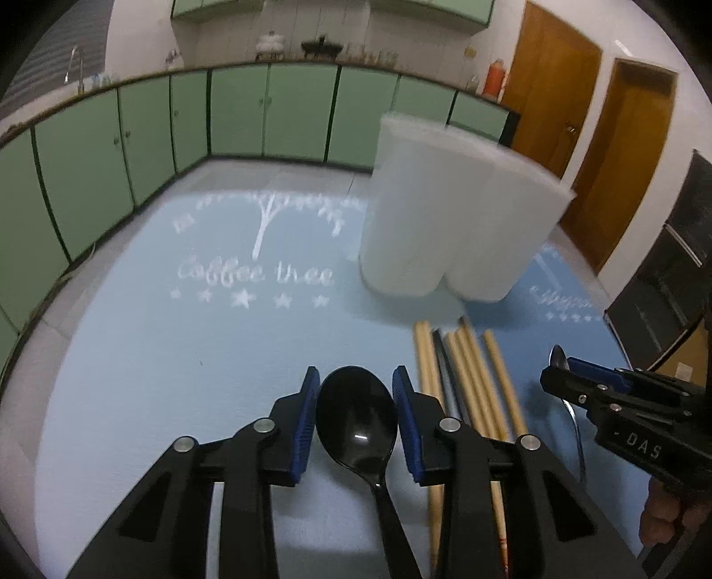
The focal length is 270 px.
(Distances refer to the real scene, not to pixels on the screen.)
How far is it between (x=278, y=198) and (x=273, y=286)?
138 mm

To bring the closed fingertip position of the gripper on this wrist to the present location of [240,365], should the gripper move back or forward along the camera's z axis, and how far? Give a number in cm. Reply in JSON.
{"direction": "forward", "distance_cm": 1.9}

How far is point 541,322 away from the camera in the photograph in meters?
0.222

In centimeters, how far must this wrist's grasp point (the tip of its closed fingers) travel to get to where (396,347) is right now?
5.5

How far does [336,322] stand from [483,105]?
182.0 cm

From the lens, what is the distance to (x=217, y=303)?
6.94 inches

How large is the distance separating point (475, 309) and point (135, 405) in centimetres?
26.0

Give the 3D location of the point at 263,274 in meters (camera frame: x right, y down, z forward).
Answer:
(-0.071, -0.022, 0.203)

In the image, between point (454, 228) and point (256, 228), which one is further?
point (256, 228)

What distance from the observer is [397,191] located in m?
0.150

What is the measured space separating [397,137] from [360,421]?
0.464 feet

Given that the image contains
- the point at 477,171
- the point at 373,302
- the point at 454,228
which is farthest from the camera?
the point at 373,302

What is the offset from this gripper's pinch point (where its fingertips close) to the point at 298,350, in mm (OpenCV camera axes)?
(-35, -6, 34)

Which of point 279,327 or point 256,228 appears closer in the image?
point 279,327

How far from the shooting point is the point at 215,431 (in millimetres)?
119

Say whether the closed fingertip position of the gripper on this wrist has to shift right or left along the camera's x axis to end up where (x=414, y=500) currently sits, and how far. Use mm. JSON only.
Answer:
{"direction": "right", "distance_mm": 30}

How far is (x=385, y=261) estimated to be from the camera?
191 mm

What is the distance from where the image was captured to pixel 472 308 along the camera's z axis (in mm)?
217

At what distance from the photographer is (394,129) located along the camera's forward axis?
0.422ft

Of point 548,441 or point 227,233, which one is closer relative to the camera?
point 548,441

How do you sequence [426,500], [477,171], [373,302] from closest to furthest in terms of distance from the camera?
[426,500], [477,171], [373,302]

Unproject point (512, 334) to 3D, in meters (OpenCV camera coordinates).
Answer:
(0.134, 0.027, 0.204)

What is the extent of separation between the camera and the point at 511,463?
0.060 metres

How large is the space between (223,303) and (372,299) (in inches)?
4.31

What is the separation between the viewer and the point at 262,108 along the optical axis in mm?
1401

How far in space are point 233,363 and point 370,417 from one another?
0.091 meters

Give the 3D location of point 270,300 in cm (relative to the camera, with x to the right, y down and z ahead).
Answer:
(-6.0, -0.2, 18.7)
